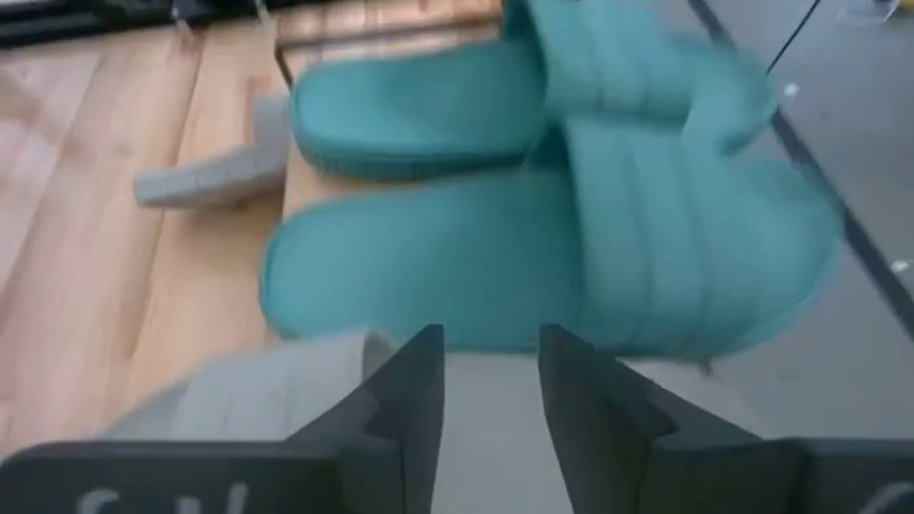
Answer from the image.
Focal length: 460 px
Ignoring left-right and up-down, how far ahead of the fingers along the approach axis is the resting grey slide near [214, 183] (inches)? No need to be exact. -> 11 in
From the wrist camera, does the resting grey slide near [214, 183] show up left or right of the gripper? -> Left
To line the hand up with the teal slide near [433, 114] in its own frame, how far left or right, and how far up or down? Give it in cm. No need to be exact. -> Left by 2 cm, then up by 4 cm
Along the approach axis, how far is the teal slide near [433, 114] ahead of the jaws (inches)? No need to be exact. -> 7 in
